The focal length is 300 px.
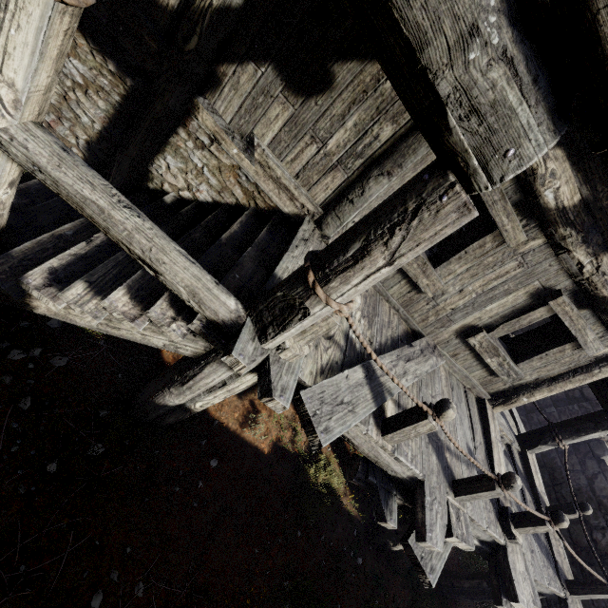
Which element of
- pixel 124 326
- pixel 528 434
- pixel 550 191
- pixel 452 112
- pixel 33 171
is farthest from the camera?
pixel 528 434

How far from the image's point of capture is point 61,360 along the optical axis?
3.58 m

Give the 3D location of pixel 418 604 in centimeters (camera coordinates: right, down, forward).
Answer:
(211, 555, 561)

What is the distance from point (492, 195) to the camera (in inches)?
144

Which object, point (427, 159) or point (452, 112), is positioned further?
point (427, 159)

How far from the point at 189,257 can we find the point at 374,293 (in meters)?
3.04

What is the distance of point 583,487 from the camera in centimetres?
940

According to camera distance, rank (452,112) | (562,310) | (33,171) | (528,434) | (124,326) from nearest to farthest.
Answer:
(452,112) < (33,171) < (124,326) < (562,310) < (528,434)

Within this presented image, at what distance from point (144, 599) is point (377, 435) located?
301 centimetres

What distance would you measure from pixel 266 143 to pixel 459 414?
16.4 ft

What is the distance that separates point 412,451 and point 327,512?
245cm

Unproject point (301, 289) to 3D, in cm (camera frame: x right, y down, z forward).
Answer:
(-2, -11, 219)

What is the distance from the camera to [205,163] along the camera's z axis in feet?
13.0

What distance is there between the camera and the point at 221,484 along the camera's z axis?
4242 mm

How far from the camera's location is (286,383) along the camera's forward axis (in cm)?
255

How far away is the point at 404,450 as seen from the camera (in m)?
3.40

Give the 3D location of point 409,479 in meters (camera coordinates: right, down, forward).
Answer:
(1.21, 2.01, 3.49)

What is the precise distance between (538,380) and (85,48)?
8051 mm

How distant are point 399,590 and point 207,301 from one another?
258 inches

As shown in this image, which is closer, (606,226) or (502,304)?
(606,226)

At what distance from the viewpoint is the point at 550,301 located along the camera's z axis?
4.24m

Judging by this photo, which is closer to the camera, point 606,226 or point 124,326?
point 124,326

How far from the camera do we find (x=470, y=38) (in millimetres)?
1263
